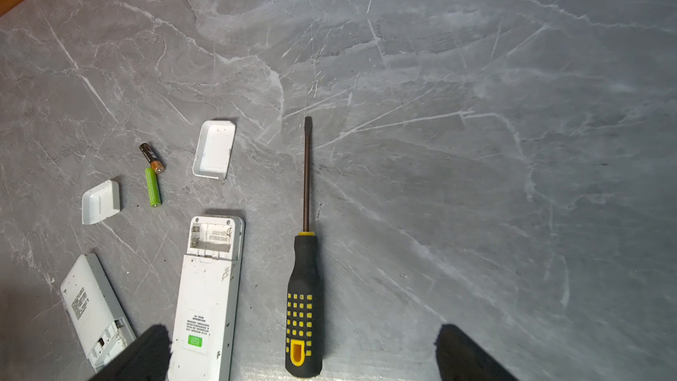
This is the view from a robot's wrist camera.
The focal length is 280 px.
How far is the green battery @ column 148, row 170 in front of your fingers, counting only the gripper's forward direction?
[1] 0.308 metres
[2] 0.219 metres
2
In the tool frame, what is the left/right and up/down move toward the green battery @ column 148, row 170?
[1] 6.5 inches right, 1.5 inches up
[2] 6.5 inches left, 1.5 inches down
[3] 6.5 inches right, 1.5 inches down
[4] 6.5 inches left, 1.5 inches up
2
